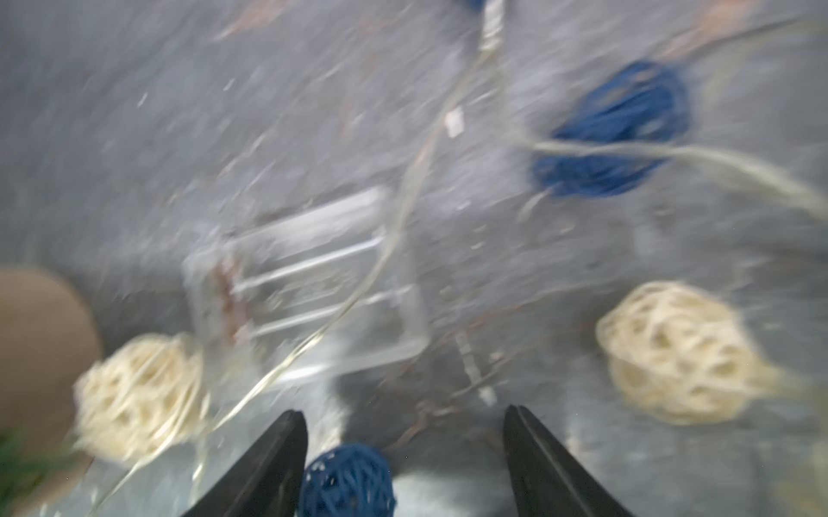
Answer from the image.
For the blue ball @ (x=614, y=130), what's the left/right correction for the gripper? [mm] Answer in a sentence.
The sideways correction needed to align the end effector with the blue ball @ (x=614, y=130) is 63 millimetres to the right.
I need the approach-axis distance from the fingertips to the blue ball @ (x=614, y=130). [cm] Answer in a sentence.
The fingertips would come level with the blue ball @ (x=614, y=130) after a forward move of 3.3 centimetres.
